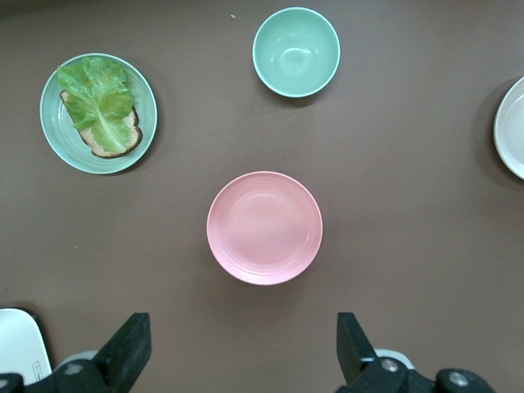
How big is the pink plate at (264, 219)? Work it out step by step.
Physical size ≈ 19.7 cm
Edge pixels: (207, 228), (322, 228)
Size in the image = 322 − 207 = 115 px
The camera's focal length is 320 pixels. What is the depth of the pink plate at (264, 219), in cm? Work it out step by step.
Distance from the camera = focal length × physical size / size in the image = 320 × 19.7 / 115 = 54.8 cm
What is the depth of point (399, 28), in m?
0.529
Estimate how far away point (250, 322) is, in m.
0.586
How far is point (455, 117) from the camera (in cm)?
54.1
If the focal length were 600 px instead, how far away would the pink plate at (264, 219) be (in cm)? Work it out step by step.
Distance from the camera = focal length × physical size / size in the image = 600 × 19.7 / 115 = 102.8 cm
